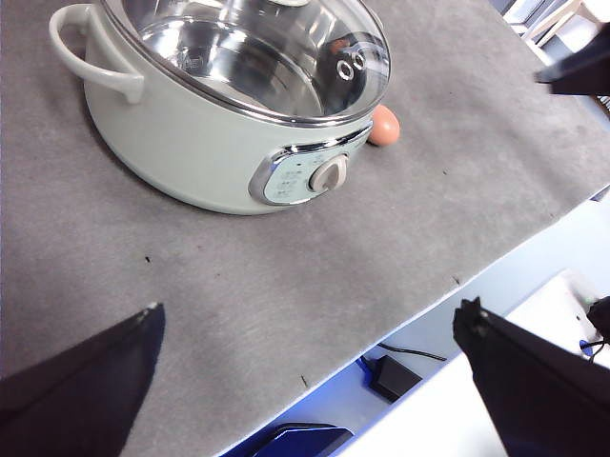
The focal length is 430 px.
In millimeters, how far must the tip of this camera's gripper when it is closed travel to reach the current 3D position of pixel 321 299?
267

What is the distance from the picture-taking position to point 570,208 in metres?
0.656

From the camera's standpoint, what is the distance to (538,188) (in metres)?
0.648

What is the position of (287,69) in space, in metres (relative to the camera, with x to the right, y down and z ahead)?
(-0.026, -0.170, 0.462)

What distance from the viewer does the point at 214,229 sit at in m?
0.388

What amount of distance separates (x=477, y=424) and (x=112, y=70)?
0.415 m

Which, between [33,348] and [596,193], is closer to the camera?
[33,348]

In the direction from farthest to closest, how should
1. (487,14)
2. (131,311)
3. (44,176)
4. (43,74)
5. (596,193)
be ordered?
(487,14), (596,193), (43,74), (44,176), (131,311)

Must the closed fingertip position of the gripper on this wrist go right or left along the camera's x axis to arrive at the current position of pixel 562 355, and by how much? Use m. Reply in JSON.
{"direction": "right", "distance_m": 0.055}

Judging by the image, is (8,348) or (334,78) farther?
(334,78)

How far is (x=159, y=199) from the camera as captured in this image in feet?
1.249

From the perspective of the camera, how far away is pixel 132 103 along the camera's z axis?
295 millimetres

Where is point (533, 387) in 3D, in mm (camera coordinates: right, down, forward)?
(49, 35, 96)

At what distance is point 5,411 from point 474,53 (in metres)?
0.873

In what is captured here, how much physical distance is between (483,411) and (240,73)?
1.372 ft

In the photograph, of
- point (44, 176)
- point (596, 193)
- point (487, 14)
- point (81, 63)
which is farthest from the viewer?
point (487, 14)

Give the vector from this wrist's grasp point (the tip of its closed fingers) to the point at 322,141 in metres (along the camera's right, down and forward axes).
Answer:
(0.008, -0.092, 0.189)

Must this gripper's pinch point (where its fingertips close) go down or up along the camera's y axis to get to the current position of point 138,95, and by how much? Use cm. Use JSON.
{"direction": "up", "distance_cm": 11.6}

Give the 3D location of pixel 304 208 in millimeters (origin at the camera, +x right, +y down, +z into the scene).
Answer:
(-8, -21, 445)

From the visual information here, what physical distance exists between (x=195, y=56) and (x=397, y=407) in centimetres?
39.0

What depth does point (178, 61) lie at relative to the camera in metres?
0.432

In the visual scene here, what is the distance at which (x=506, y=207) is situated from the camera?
23.25 inches

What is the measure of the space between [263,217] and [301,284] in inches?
2.96

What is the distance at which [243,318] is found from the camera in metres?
0.357

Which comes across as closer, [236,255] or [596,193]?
[236,255]

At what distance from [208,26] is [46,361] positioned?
41.4cm

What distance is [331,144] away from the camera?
32.8 centimetres
